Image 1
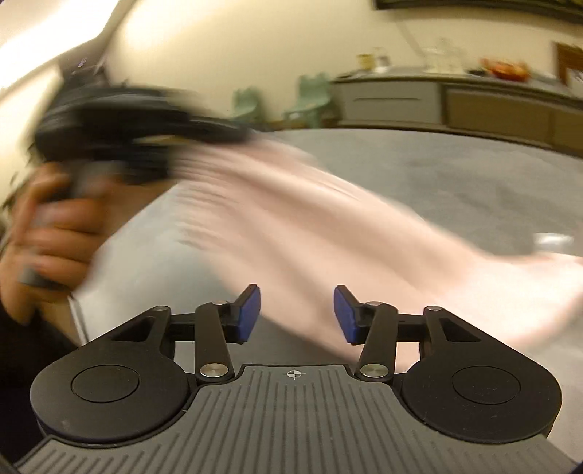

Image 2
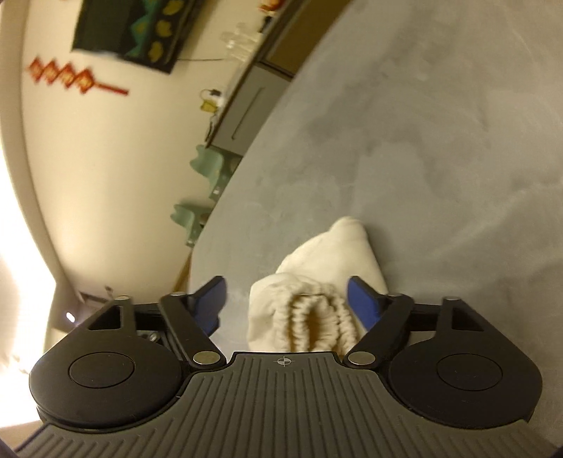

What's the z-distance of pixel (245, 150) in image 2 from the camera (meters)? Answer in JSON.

{"value_m": 1.55}

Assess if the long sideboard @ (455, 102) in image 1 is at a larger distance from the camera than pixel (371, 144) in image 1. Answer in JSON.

{"value": true}

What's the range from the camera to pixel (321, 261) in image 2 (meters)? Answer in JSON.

{"value_m": 0.16}

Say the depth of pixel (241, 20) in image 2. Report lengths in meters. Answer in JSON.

{"value_m": 1.14}

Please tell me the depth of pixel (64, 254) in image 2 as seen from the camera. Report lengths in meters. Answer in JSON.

{"value_m": 2.88}

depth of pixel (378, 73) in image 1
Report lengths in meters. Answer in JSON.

{"value_m": 1.25}

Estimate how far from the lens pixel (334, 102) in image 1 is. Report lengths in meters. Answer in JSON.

{"value_m": 1.70}

